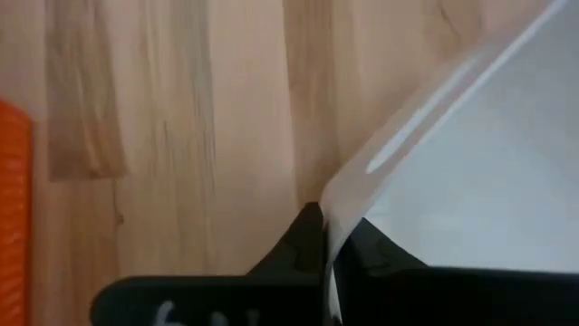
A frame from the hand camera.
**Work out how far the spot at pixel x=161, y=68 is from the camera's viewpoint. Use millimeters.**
166

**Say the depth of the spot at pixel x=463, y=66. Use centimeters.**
18.3

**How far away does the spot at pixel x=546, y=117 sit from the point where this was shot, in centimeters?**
18.0

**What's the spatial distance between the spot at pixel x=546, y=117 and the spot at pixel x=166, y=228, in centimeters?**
23.6

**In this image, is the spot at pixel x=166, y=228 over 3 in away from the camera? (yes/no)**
Yes

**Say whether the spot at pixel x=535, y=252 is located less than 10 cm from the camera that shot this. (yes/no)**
No

